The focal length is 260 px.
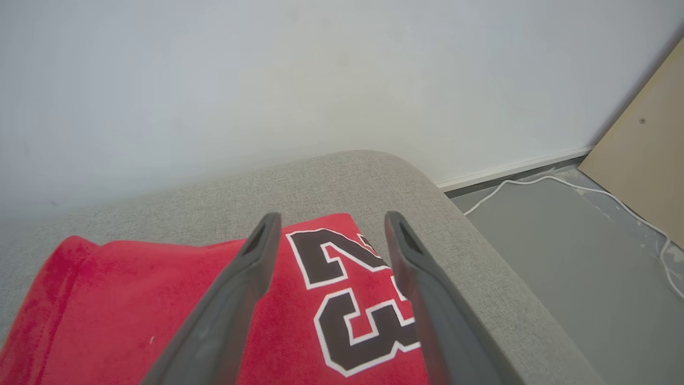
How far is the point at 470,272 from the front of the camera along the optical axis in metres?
0.210

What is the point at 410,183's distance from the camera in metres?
0.278

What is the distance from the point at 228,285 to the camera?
7.1cm

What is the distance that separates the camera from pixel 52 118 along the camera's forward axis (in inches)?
11.22

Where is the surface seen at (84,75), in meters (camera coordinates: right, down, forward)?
(-0.284, -0.149, 0.273)

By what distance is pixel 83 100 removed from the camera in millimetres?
287

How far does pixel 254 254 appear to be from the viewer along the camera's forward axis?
0.271 feet

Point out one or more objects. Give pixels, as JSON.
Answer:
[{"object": "garment", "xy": [133, 299]}, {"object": "leaning wooden board", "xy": [640, 171]}, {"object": "white cable", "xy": [525, 183]}]

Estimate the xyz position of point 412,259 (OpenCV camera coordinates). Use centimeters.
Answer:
(2.2, 1.5, 8.1)

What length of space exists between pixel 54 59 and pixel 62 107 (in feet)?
0.180

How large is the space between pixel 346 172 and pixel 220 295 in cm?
23.7

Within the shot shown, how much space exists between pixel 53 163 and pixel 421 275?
1.549 ft

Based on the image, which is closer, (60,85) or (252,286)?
(252,286)

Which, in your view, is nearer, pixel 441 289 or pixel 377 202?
pixel 441 289

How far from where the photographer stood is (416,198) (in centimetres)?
26.1

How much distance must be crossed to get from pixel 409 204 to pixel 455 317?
0.198 meters

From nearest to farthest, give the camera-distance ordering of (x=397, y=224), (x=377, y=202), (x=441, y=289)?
(x=441, y=289) < (x=397, y=224) < (x=377, y=202)

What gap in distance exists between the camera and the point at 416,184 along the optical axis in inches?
10.94
